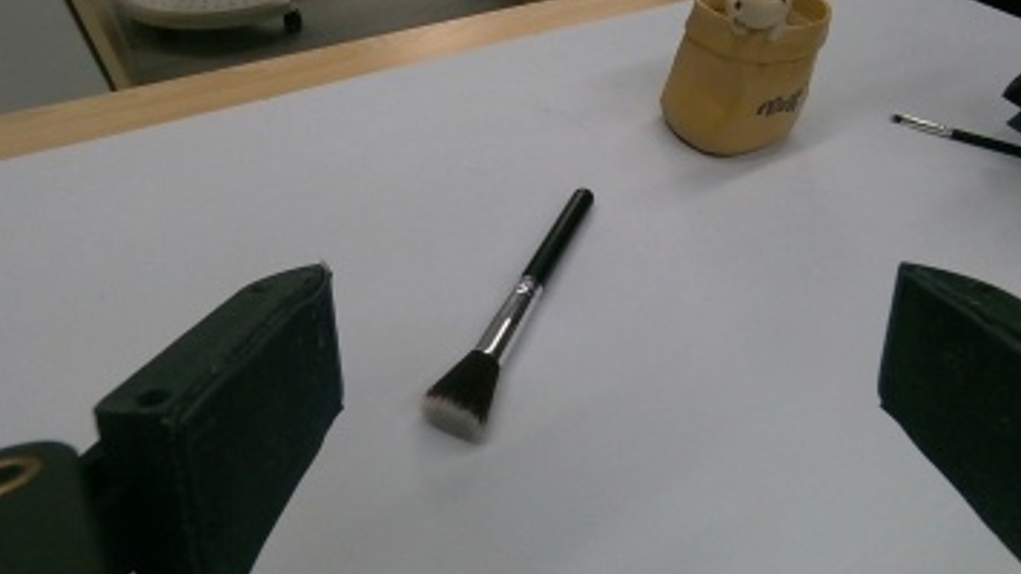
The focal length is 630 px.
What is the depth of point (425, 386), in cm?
24.6
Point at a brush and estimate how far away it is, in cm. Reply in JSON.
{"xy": [511, 322], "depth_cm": 26.0}
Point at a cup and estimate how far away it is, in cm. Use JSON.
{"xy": [744, 70], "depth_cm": 33.0}
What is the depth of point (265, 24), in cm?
184.5
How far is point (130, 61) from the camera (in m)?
1.526
